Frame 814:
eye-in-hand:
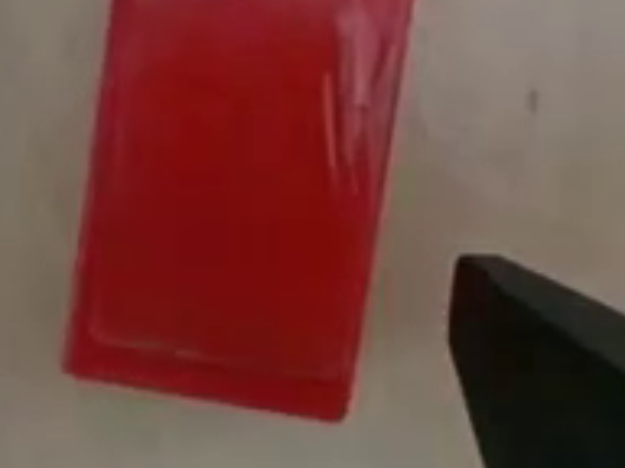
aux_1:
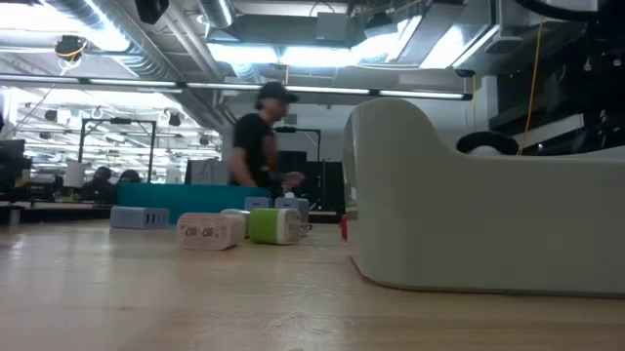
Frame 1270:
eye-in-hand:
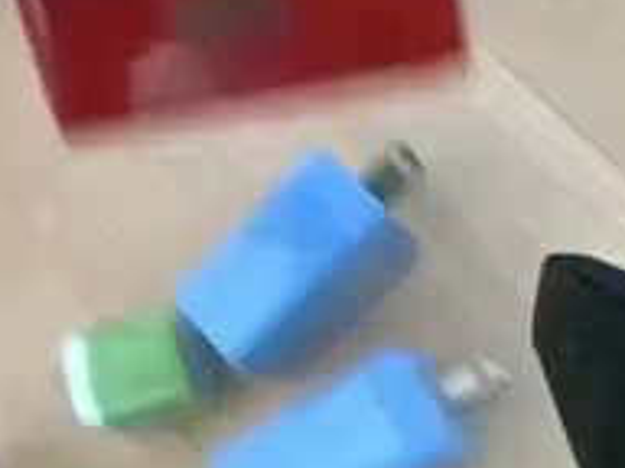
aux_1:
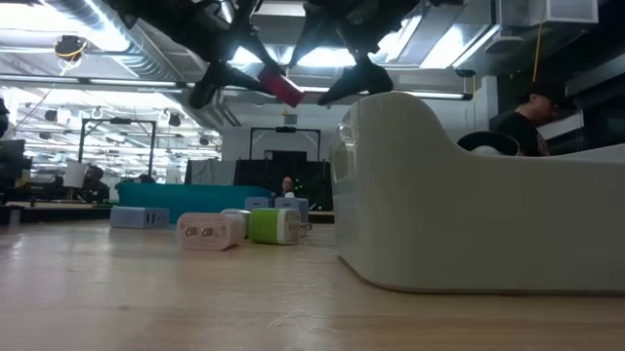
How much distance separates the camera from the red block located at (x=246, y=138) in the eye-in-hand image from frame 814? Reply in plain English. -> The depth at the red block located at (x=246, y=138) in the eye-in-hand image from frame 814 is 11.5cm.
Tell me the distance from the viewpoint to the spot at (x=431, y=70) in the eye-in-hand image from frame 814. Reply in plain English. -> The distance from the camera to the spot at (x=431, y=70) in the eye-in-hand image from frame 814 is 13.6cm.
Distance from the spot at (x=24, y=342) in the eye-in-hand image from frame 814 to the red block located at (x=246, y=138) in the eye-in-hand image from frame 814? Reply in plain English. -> The direct distance between the red block located at (x=246, y=138) in the eye-in-hand image from frame 814 and the spot at (x=24, y=342) in the eye-in-hand image from frame 814 works out to 4.4cm.
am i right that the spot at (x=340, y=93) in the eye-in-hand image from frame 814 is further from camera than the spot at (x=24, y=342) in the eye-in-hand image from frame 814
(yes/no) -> No
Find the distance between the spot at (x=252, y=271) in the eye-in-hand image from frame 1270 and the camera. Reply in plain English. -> The distance between the lens and the spot at (x=252, y=271) in the eye-in-hand image from frame 1270 is 27.2cm.
